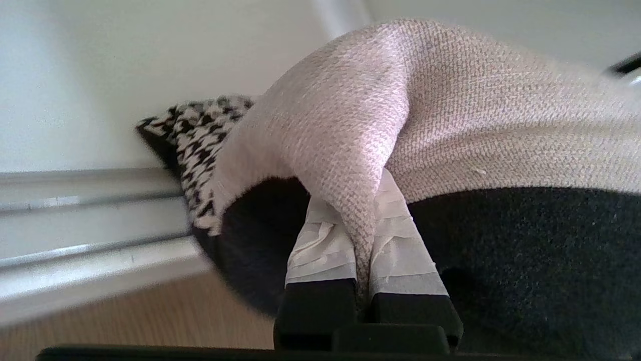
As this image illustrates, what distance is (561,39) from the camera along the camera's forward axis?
49.2 centimetres

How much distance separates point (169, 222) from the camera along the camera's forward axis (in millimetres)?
386

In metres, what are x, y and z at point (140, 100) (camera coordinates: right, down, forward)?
(-0.229, -0.109, 0.410)

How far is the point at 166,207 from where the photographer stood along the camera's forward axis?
0.394 m

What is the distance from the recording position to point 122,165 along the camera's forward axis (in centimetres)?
38.2

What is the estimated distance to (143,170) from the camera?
15.58 inches

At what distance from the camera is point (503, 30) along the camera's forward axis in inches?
21.58

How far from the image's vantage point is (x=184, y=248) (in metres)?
0.393

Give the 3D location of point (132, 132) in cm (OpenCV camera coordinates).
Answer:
(-23.5, -6.7, 40.3)

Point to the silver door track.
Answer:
(90, 210)

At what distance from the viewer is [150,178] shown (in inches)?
15.65
